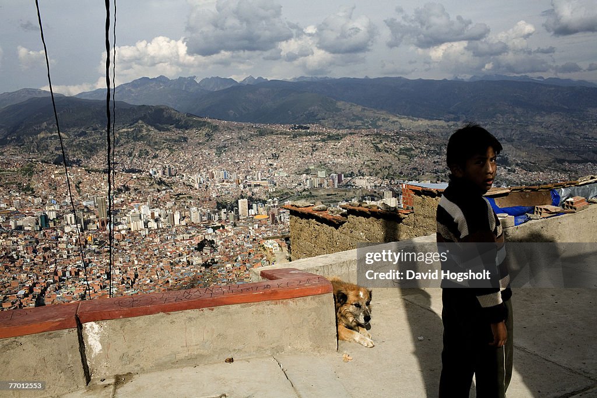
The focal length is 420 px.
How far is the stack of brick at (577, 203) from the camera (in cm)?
649.2
